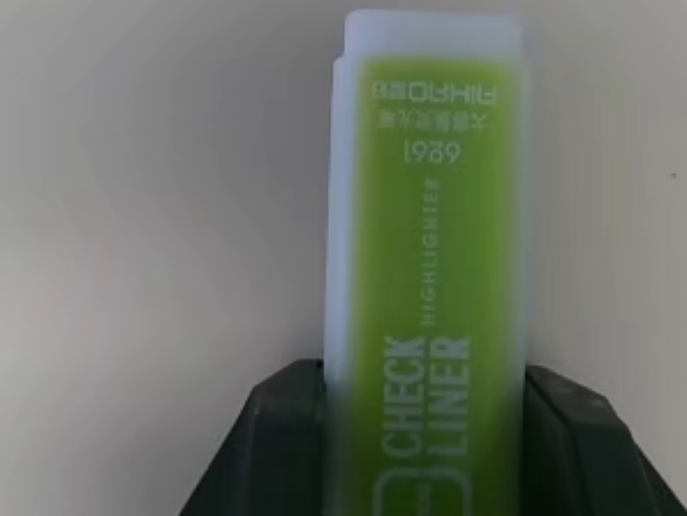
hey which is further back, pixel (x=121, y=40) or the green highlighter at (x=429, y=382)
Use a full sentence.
Of pixel (x=121, y=40) and the green highlighter at (x=429, y=382), the more distant from the viewpoint is pixel (x=121, y=40).
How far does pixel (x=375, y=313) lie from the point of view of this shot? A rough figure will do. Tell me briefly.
Pixel (x=375, y=313) lies at roughly 11 cm from the camera.
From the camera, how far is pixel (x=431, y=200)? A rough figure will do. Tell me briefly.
The camera depth at pixel (x=431, y=200) is 11 cm.
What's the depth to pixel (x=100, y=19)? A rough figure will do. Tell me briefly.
The depth of pixel (x=100, y=19) is 13 cm.
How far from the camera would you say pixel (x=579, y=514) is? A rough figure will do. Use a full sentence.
Seen from the camera, pixel (x=579, y=514) lies at a depth of 9 cm.
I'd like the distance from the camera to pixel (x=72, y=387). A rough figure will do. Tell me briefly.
The distance from the camera to pixel (x=72, y=387) is 12 cm.
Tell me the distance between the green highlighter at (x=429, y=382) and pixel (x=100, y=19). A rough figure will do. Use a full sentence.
Going straight from the green highlighter at (x=429, y=382) to pixel (x=100, y=19) covers 7 cm.
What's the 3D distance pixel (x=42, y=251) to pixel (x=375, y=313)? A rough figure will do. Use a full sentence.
A straight line from pixel (x=42, y=251) to pixel (x=375, y=313) would be 5 cm long.
